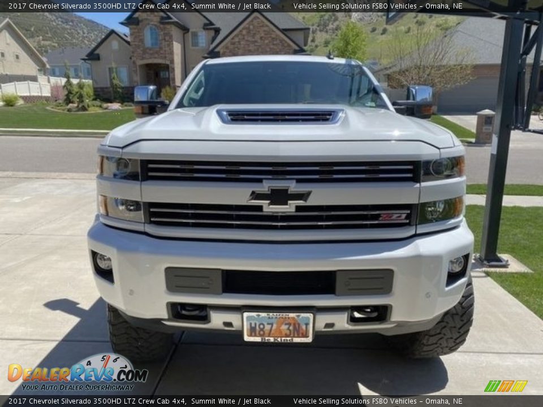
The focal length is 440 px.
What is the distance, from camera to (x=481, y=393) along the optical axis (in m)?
2.71

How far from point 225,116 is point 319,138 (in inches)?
25.1

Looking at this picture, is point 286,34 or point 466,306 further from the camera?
point 286,34

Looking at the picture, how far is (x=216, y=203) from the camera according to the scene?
7.11ft

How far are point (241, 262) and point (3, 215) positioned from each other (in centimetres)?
578

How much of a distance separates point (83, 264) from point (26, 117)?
2338cm

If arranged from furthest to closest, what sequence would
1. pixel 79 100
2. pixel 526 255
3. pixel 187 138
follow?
pixel 79 100 > pixel 526 255 > pixel 187 138

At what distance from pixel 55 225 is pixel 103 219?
4124mm

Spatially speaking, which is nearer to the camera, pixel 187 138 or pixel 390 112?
pixel 187 138

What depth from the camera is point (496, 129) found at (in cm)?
454

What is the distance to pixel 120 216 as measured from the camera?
2312 millimetres

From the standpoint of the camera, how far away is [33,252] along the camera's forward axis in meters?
4.93

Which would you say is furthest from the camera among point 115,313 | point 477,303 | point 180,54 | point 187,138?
point 180,54

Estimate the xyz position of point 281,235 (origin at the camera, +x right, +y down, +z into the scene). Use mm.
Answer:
(51, 156, 2162)

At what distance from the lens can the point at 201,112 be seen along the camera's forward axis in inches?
110

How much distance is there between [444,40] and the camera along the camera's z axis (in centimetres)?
2817

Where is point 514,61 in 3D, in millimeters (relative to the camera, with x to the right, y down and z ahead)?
(2350, -1371, 4289)

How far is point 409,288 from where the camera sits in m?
2.15

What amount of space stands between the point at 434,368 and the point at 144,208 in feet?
7.05

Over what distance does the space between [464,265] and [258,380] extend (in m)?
1.44

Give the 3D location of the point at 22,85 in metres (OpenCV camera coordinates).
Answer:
(-21.44, -10.20, 38.16)

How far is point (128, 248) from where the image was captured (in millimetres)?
2178
